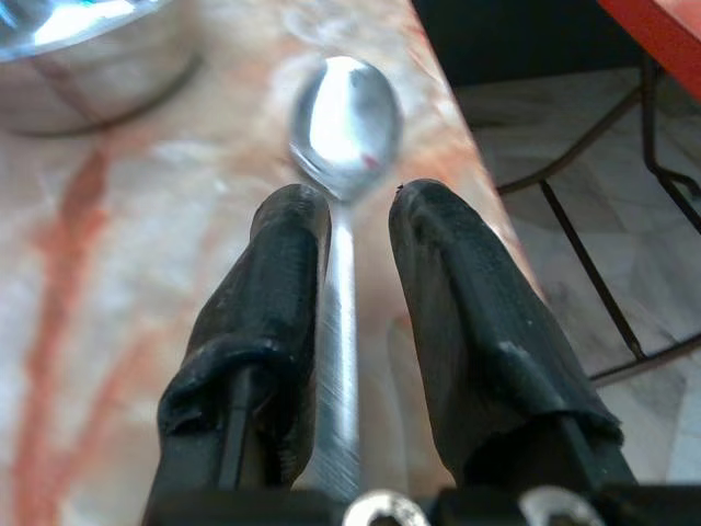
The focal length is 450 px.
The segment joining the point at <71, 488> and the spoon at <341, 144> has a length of 13.0cm.
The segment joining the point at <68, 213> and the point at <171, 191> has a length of 3.9cm.
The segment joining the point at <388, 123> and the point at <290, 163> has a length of 4.0cm.
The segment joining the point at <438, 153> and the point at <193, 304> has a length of 10.3cm.
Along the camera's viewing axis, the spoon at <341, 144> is 16.4cm out.
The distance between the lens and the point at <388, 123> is 16.8cm.
